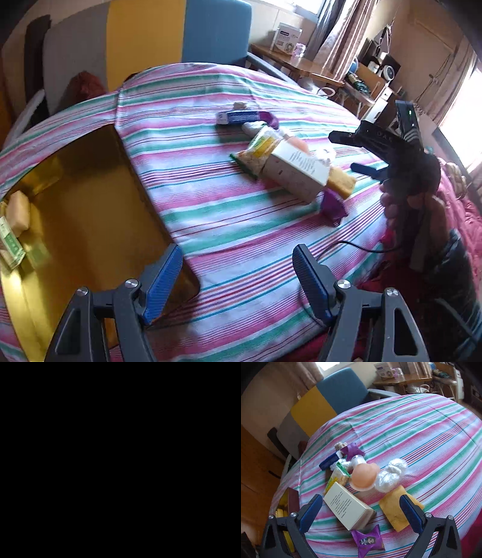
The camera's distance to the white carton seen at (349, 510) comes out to 144 mm.
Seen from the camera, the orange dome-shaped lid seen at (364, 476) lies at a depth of 190 mm.
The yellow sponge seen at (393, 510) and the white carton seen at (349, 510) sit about 72 mm from each other.
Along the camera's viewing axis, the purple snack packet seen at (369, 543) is 105 mm out.
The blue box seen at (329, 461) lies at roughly 264 mm from the camera.
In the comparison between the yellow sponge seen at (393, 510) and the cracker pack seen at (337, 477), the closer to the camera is the yellow sponge.
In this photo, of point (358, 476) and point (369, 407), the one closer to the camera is point (358, 476).
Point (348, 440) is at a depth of 333 mm.
